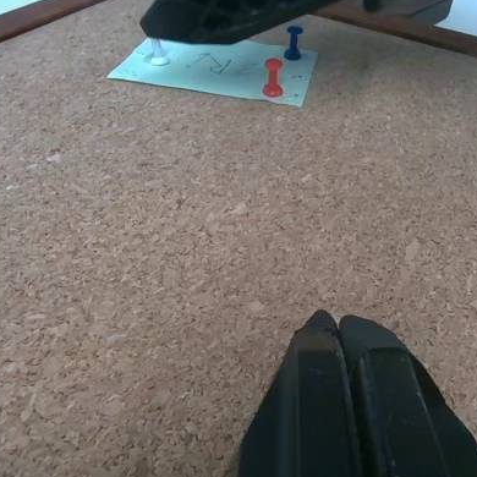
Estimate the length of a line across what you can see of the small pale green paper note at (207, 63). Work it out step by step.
Actual span ~ 7.4 cm
Endpoints: (133, 52), (310, 79)
Apparent span = sqrt((310 - 133)**2 + (79 - 52)**2) = 179 px
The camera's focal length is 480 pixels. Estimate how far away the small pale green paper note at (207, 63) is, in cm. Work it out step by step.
Depth = focal length * actual span / apparent span = 480 * 7.4 / 179 = 19.8 cm
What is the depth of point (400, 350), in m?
0.084
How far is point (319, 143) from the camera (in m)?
0.161
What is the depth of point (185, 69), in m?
0.190
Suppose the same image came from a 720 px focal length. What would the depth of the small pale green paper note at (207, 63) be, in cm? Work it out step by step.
Depth = focal length * actual span / apparent span = 720 * 7.4 / 179 = 29.8 cm
